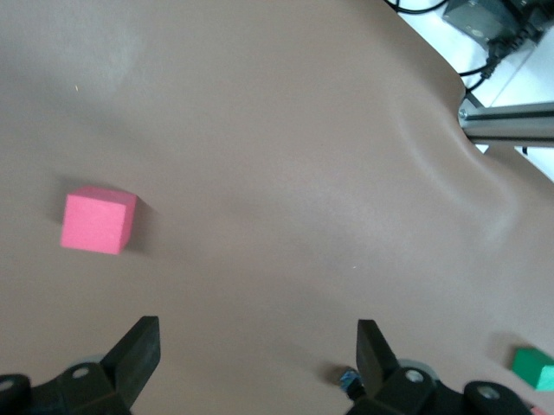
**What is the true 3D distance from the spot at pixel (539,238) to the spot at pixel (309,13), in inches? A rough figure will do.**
My estimate is 21 in.

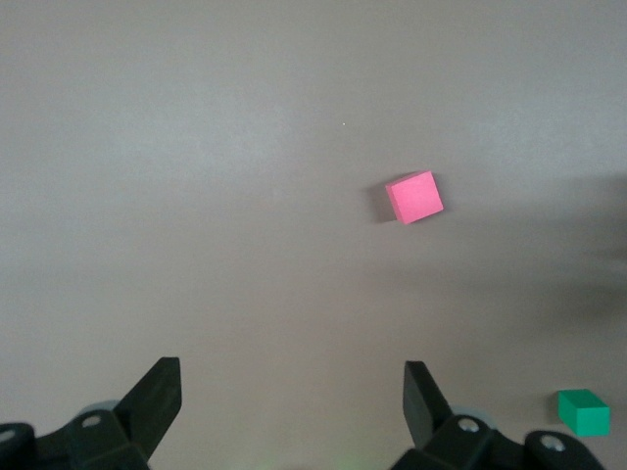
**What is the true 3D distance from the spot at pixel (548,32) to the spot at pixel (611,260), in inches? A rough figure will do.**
My estimate is 14 in.

